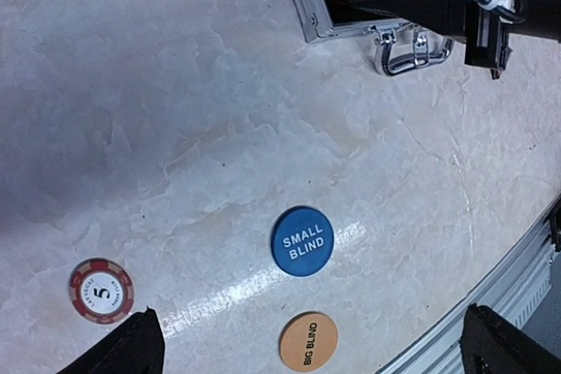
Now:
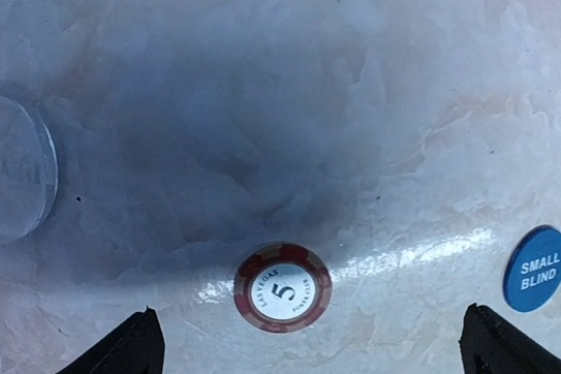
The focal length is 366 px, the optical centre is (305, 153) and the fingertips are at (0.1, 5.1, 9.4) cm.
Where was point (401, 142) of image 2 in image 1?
[149, 175]
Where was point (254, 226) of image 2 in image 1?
[71, 253]
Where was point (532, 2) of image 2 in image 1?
[242, 44]
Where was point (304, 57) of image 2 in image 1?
[73, 136]
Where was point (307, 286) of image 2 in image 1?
[115, 286]
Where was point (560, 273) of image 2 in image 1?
[328, 239]
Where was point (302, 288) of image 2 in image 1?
[112, 288]
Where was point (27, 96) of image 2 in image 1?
out of view
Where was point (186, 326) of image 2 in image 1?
[52, 333]
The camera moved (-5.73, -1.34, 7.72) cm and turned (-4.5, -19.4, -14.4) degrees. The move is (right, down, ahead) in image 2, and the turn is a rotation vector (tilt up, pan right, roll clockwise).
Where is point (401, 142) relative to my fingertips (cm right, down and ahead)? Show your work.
Same point in image 1: (149, 175)
Lens distortion: too large to triangulate
Depth ≈ 14.4 cm
Right of the camera = (x − centre x) × depth / focal length = (401 − 305) × 14.4 / 366 = 3.8 cm
Down from the camera = (y − centre y) × depth / focal length = (142 − 153) × 14.4 / 366 = -0.4 cm
From the fingertips = (right, down, depth) − fingertips = (3.8, -0.4, 14.4) − (0.1, 5.1, 9.4) = (3.7, -5.5, 5.0) cm
Between the fingers? no
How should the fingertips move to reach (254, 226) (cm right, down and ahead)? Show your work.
Same point in image 1: (71, 253)
Lens distortion: too large to triangulate
Depth ≈ 13.7 cm
Right of the camera = (x − centre x) × depth / focal length = (254 − 305) × 13.7 / 366 = -1.9 cm
Down from the camera = (y − centre y) × depth / focal length = (226 − 153) × 13.7 / 366 = 2.7 cm
From the fingertips = (right, down, depth) − fingertips = (-1.9, 2.7, 13.7) − (0.1, 5.1, 9.4) = (-2.0, -2.4, 4.3) cm
Between the fingers? no
